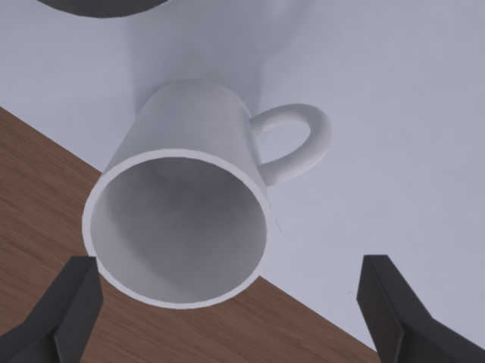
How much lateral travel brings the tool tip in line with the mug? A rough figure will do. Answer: Looks like 1 inch left.
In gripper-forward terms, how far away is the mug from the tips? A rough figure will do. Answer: 5 inches more.
